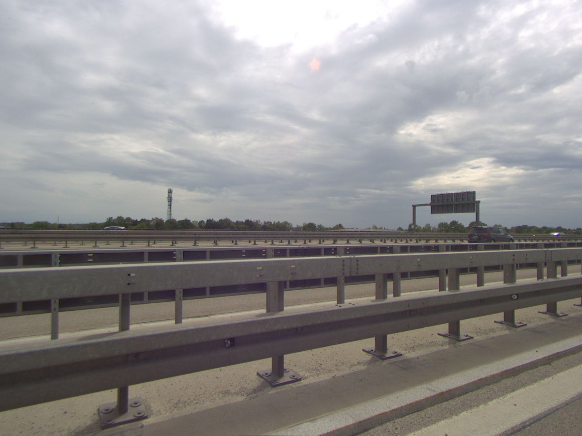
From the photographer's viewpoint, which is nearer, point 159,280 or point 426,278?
point 159,280

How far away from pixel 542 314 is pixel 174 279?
764cm

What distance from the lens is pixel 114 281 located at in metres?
8.39

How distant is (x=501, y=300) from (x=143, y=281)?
7.37 metres

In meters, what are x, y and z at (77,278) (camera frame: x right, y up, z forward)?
(-5.41, -1.47, 8.79)

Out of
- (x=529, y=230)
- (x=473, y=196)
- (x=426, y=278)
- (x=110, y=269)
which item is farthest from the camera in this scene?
(x=473, y=196)

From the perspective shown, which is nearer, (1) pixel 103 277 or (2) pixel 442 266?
(2) pixel 442 266

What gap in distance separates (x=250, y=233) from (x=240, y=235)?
26.0 inches

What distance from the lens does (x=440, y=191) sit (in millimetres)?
79400

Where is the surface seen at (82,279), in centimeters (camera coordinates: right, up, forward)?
(-516, -146, 857)

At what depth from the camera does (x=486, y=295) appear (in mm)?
4603

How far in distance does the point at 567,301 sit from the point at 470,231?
76.5ft

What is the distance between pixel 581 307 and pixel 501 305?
298 cm

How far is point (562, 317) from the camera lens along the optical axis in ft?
18.6

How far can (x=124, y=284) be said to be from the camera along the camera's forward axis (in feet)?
27.0

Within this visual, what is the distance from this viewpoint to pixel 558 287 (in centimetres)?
549

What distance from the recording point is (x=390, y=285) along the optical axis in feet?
29.6

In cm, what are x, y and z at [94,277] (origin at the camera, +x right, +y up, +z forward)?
(-498, -145, 880)

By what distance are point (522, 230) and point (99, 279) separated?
45.5m

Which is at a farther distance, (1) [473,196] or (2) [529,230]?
(1) [473,196]

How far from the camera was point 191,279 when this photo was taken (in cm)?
899

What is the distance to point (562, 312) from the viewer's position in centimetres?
594

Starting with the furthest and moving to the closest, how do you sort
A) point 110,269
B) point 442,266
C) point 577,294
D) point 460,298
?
1. point 577,294
2. point 442,266
3. point 460,298
4. point 110,269
